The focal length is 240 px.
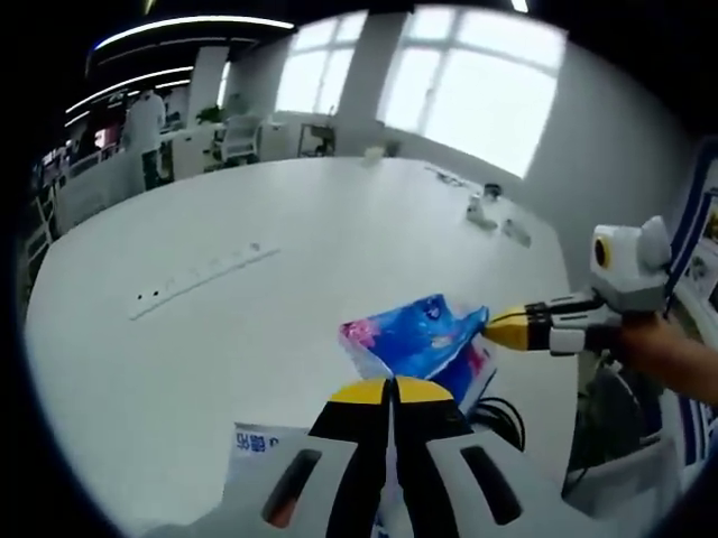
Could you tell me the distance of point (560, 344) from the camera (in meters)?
0.143

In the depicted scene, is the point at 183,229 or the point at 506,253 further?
the point at 506,253

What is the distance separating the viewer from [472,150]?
74.30 inches

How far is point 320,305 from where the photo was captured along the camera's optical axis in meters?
0.314

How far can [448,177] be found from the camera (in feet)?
4.362

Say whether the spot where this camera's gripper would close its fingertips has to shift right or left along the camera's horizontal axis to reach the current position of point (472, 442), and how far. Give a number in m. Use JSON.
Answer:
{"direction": "right", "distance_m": 0.030}

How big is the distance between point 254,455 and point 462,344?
0.201 meters

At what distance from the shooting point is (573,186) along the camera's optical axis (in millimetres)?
1410

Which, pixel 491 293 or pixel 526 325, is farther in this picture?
pixel 491 293

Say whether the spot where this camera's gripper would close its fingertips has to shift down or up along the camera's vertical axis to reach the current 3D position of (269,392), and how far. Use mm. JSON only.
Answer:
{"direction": "down", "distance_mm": 69}

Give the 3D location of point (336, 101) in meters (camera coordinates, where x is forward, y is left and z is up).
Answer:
(2.472, 0.606, 2.290)

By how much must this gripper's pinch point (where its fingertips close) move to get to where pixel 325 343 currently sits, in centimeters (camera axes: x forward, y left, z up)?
(14.5, 6.4, -3.1)

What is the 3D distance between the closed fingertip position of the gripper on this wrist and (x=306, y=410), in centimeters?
13.2

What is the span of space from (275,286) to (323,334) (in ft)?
0.356

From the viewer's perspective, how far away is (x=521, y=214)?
119.5 centimetres

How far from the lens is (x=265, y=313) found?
10.91 inches

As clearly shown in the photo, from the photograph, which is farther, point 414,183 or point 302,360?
point 414,183

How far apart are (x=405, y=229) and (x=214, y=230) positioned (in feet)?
1.431

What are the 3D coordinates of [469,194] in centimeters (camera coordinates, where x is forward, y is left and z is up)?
(113.6, -45.8, 42.4)

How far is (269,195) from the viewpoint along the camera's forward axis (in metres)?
0.559

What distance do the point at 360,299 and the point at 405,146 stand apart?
94.13 inches

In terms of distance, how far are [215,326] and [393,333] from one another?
225mm

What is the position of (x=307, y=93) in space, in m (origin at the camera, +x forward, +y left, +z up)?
(2.651, 1.107, 2.715)

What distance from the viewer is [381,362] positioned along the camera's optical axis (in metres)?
0.140

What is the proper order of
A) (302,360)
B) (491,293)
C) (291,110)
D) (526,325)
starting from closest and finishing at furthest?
(526,325) → (302,360) → (491,293) → (291,110)

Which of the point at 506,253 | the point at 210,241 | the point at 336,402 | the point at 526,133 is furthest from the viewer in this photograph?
the point at 526,133

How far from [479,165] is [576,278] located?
1.391m
